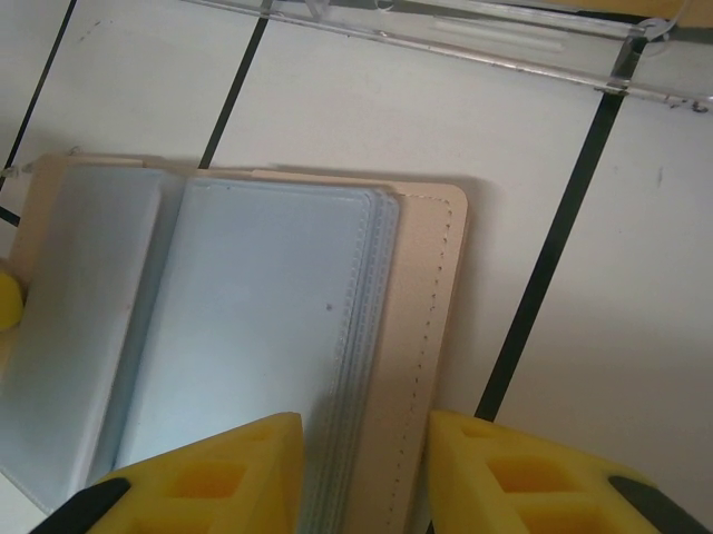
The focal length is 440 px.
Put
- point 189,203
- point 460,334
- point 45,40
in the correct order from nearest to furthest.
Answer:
1. point 460,334
2. point 189,203
3. point 45,40

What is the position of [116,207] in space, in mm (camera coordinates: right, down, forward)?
(-73, -20, 134)

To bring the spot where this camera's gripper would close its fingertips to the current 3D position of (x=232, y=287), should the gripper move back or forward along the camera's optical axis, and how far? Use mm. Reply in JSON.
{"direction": "forward", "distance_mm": 18}

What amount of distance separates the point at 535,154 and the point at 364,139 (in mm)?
41

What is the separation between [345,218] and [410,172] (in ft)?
0.063

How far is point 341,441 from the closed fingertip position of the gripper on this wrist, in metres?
0.005

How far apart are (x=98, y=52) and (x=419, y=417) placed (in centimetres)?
17.1

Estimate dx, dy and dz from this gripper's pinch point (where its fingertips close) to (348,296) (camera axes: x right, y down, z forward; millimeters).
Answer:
(-4, -29, 5)

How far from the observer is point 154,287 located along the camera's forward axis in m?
0.122

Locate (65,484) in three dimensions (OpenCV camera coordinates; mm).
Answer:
(-77, 57, 116)

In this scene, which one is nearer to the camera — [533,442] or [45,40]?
[533,442]

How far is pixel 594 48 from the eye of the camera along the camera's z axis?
0.092 metres

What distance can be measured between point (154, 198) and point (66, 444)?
7.5 cm

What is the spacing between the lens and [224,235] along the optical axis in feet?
0.376

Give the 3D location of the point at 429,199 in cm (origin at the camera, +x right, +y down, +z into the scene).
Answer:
(1.7, -1.6, 10.0)

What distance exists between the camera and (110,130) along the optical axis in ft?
0.498

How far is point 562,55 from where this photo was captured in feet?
0.309

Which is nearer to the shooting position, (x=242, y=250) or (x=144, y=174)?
(x=242, y=250)

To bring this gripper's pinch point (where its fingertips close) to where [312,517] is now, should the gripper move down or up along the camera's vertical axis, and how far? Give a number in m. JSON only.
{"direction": "down", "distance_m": 0.018}

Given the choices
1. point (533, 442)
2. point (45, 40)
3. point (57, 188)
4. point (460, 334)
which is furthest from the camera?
point (45, 40)

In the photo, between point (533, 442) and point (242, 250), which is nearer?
point (533, 442)

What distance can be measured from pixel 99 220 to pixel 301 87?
0.075 meters

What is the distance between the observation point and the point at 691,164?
0.269ft

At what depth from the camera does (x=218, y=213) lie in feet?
0.383

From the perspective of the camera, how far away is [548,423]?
0.085m

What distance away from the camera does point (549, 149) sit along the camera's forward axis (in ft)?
0.304
